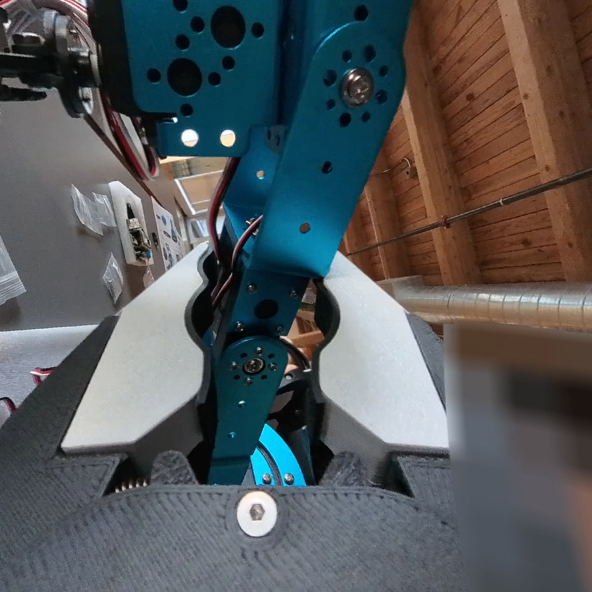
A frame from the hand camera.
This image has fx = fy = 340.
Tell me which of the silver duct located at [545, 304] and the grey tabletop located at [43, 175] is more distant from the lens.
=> the silver duct
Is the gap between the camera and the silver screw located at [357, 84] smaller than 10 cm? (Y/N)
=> Y
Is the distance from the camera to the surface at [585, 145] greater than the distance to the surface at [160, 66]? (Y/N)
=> Y
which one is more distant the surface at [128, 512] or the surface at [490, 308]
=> the surface at [490, 308]
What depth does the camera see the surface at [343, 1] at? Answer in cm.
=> approx. 7.0 cm
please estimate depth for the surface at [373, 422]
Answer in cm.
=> approx. 7.0 cm
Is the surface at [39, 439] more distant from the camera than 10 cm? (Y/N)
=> N
